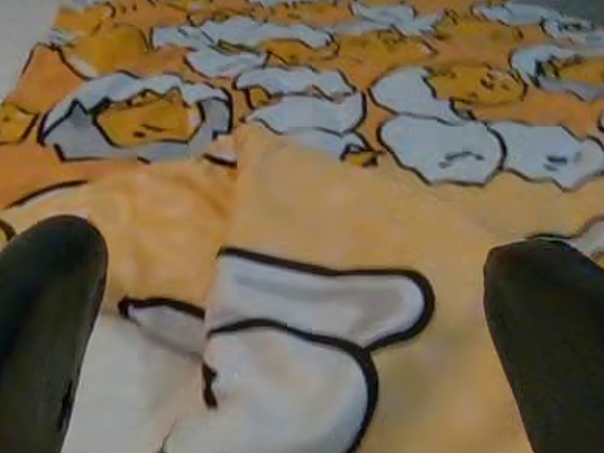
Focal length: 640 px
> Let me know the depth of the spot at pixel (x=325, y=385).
24.9 cm
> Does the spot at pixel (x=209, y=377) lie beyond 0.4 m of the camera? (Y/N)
N
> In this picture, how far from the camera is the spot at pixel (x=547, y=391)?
9.0 cm
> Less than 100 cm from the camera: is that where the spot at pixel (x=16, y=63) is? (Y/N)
Y
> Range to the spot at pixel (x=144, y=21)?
87.7 cm
